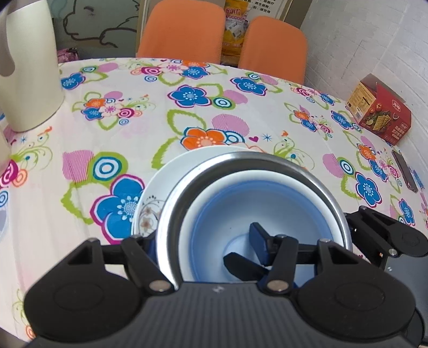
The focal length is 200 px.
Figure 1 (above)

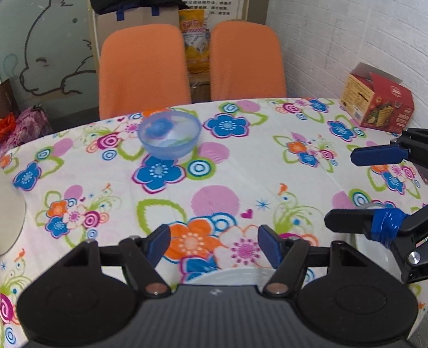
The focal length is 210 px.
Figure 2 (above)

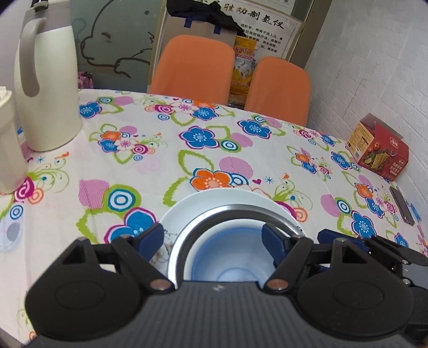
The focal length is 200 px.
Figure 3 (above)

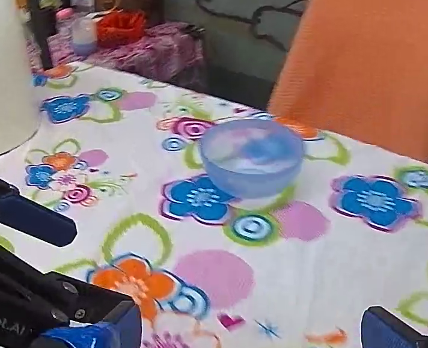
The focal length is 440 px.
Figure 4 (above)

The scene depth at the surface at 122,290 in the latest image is 12.8 inches.
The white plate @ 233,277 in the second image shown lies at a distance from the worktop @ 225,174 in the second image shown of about 6.6 inches.
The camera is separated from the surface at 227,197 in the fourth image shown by 16.5 inches.
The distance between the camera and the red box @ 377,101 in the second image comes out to 15.1 inches.
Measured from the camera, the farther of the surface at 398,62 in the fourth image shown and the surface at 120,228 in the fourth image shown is the surface at 398,62 in the fourth image shown.
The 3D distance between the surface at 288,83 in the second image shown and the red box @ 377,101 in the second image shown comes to 29.7 inches.
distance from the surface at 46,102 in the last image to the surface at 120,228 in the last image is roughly 12.1 inches
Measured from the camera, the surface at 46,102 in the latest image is 23.7 inches away.
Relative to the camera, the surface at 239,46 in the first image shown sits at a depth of 42.7 inches.
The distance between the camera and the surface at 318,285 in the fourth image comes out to 12.8 inches.
